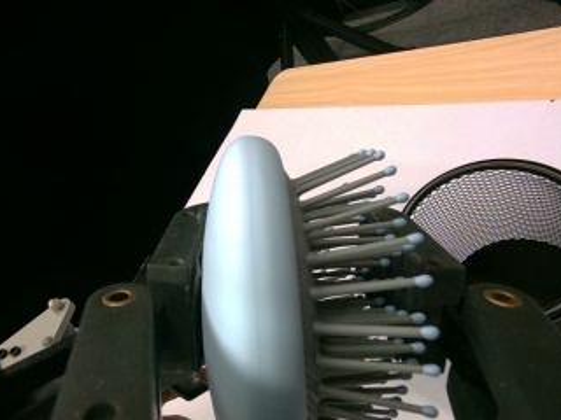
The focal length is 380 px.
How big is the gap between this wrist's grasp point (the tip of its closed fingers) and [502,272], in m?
0.214

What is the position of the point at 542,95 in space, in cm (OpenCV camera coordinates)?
(22.2, -9.8, 33.9)

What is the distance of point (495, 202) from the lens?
231 mm

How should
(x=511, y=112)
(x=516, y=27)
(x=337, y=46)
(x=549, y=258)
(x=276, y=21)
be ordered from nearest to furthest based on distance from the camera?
1. (x=549, y=258)
2. (x=511, y=112)
3. (x=516, y=27)
4. (x=276, y=21)
5. (x=337, y=46)

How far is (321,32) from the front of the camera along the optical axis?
1.486 m

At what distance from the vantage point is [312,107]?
52.7 centimetres

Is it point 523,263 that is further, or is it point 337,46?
point 337,46

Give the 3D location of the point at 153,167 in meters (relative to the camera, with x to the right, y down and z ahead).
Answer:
(-0.428, -0.145, 1.254)

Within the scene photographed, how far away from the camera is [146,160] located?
4.026 feet

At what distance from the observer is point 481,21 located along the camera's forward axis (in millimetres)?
1277

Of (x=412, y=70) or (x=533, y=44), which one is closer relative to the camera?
(x=533, y=44)

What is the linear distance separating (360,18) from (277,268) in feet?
5.889

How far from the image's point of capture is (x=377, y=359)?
0.079m

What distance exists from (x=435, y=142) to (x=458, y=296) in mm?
305

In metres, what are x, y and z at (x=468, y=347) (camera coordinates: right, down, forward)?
(0.034, 0.025, 0.071)

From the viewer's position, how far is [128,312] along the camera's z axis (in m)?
0.065

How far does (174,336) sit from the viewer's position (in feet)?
0.243

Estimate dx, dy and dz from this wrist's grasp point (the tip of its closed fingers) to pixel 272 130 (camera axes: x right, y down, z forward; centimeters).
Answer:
(-1.2, -11.4, 40.5)

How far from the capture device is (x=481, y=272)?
272 millimetres

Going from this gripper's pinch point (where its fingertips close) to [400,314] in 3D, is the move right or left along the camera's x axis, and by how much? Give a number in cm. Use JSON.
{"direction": "right", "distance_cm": 2.4}

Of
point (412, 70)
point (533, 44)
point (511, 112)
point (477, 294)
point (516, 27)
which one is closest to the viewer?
point (477, 294)

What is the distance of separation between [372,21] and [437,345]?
5.713 feet

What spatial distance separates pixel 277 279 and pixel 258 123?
1.642 feet

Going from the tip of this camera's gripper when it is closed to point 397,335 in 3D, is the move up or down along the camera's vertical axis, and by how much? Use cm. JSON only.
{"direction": "down", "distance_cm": 1.8}

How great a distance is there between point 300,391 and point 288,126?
455 mm

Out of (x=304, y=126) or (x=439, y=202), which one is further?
(x=304, y=126)

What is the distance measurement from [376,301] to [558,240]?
0.214 m
